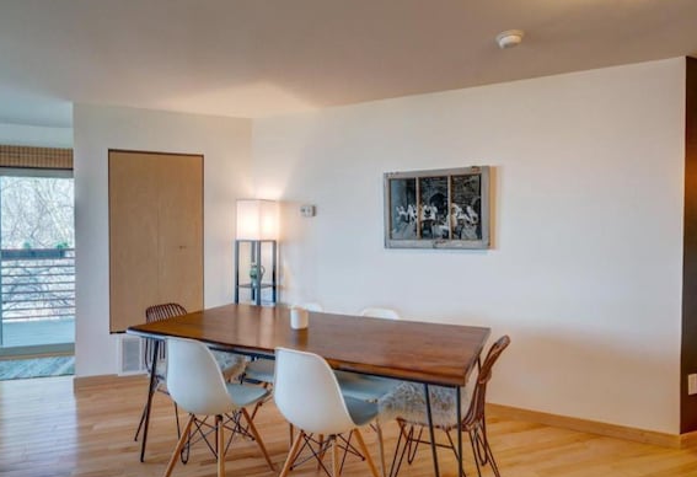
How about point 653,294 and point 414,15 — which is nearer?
point 414,15

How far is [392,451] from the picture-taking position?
2.63 metres

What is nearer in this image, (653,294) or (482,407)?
(482,407)

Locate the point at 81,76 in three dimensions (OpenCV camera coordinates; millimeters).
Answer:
(-1898, -1150, 2962)

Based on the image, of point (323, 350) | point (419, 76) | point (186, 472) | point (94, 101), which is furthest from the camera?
point (94, 101)

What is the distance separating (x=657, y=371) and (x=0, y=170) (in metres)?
6.19

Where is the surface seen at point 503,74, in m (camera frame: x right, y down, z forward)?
(1.06, -1.13, 2.89)

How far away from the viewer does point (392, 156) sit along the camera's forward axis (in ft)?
11.4

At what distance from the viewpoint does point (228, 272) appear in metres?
4.10

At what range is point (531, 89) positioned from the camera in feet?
9.79

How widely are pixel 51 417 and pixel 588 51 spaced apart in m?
4.38

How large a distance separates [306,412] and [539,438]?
1.80 metres

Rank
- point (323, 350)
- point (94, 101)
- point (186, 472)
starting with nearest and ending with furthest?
point (323, 350), point (186, 472), point (94, 101)

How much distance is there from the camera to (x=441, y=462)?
97.3 inches

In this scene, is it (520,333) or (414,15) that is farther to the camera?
(520,333)

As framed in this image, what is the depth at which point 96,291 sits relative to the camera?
3.69 meters

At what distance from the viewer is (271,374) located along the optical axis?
2682mm

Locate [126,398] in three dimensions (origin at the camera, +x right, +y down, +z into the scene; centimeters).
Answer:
(-181, 131, 338)

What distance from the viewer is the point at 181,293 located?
3.96 metres

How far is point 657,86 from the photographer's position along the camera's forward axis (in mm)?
2654

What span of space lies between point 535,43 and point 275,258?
274 cm

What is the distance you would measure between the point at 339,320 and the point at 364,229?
1115 millimetres

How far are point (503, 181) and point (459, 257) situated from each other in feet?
2.14
